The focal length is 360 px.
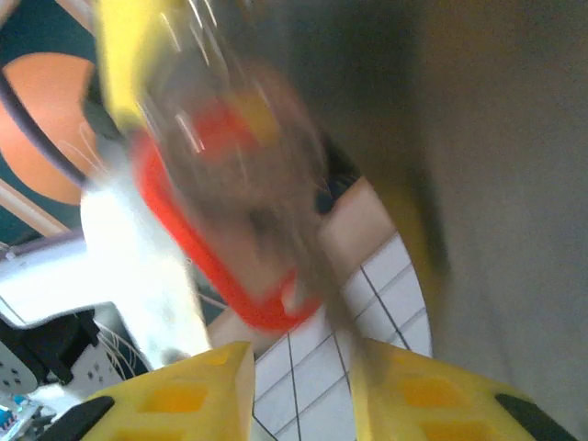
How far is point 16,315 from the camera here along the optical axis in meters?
0.307

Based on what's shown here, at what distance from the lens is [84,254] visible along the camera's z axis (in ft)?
0.892

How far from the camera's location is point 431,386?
0.070m

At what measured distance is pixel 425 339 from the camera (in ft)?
1.503

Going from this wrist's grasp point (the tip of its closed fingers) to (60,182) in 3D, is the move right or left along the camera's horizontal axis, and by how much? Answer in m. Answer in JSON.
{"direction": "left", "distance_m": 0.431}

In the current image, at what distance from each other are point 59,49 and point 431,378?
0.739 metres

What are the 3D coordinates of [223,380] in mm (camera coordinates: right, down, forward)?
(-13, 30, 69)

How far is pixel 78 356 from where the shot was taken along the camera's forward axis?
37.6cm

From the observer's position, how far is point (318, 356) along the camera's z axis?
1.991ft

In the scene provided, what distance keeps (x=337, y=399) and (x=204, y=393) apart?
490 mm

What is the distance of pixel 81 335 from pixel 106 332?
0.439m

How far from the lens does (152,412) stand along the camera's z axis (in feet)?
0.208

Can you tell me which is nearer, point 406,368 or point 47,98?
point 406,368

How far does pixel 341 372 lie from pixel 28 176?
64.2cm

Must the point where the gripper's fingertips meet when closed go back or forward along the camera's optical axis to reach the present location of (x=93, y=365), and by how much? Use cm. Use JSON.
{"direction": "forward", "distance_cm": 29.9}

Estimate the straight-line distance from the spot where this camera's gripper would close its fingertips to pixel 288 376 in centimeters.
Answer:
58.9

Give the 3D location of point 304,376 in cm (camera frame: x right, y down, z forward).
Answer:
(1.8, 25.1, 59.7)

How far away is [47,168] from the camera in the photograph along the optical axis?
651 millimetres

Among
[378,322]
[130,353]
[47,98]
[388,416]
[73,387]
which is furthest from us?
[130,353]

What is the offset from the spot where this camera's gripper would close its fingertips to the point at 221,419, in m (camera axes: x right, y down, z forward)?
(-0.014, -0.002, -0.033)

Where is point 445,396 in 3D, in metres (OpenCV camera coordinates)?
(0.029, 0.033, 0.069)

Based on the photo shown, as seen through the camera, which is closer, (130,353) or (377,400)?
(377,400)

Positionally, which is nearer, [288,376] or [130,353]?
[288,376]

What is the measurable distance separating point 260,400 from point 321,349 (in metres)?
0.151

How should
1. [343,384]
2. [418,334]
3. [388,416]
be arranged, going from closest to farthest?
[388,416] → [418,334] → [343,384]

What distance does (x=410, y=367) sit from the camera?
73 millimetres
